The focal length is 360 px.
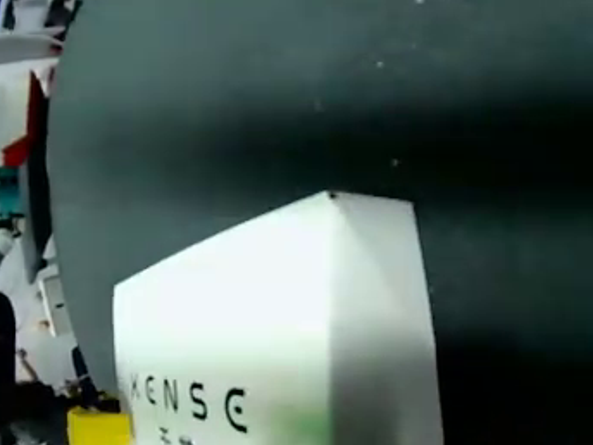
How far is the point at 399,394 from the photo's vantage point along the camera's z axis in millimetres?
90

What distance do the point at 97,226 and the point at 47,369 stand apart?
288.9cm

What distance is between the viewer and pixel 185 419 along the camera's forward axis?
0.128 m

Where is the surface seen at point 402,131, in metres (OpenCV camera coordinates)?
(0.036, -0.033, 0.120)

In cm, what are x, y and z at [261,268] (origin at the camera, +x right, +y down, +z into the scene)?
(-1.0, 1.3, 10.3)

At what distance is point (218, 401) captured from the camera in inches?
4.33

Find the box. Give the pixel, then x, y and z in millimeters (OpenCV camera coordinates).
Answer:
(281,332), at (-4, 29, 92)

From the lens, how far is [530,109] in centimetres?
8.9

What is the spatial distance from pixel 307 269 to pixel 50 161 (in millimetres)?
762

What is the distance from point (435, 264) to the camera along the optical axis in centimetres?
11.5

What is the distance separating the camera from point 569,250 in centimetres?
8.3

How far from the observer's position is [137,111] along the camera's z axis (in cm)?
27.3

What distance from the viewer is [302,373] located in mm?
84

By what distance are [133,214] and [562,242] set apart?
0.298 metres

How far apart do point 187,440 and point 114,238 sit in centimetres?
26.1

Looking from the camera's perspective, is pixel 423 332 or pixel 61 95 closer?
pixel 423 332

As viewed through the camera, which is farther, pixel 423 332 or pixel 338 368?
pixel 423 332

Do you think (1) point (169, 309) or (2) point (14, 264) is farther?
(2) point (14, 264)
